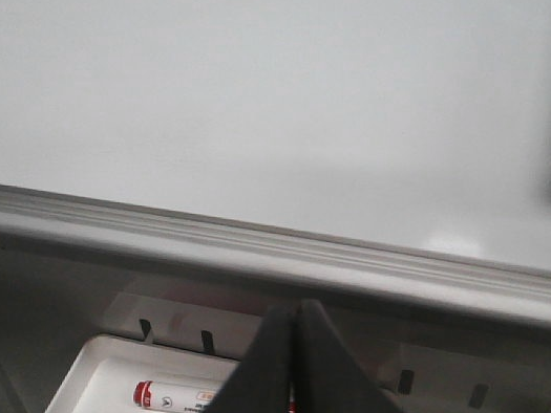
[INFO] measured depth of the spot at pixel (193,85) (m): 0.202
[INFO] the spot at pixel (5,110)/the spot at pixel (254,252) farther from lens: spot at pixel (5,110)
[INFO] depth of the spot at pixel (189,216) (m): 0.200
[INFO] the spot at pixel (53,131) distance to camera (m): 0.214
